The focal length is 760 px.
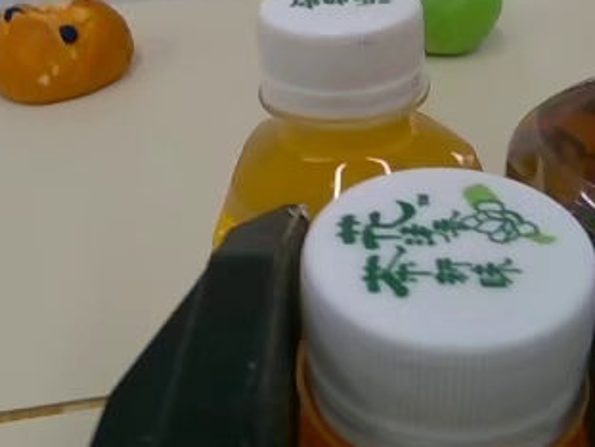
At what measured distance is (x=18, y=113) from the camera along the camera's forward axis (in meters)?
0.433

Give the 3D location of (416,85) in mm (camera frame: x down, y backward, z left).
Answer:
(-24, -128, -21)

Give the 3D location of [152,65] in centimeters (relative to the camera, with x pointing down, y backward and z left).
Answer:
(-9.8, -47.0, 8.9)

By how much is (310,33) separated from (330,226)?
0.046 meters

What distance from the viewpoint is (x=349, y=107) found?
124 mm

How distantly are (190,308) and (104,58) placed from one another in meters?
0.396

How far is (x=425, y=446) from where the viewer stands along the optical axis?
0.074 m

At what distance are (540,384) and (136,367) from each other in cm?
3.7

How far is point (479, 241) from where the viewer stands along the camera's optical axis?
0.261 feet

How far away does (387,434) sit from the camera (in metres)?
0.075

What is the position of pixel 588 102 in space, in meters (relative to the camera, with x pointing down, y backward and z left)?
(-0.026, -0.153, -0.062)

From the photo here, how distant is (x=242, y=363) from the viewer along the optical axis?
2.63 inches

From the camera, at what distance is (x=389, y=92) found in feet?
0.407

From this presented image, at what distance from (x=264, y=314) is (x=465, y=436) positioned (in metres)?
0.023

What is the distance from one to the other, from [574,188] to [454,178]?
0.227 ft

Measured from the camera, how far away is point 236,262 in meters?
0.081

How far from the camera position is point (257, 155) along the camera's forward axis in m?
0.137
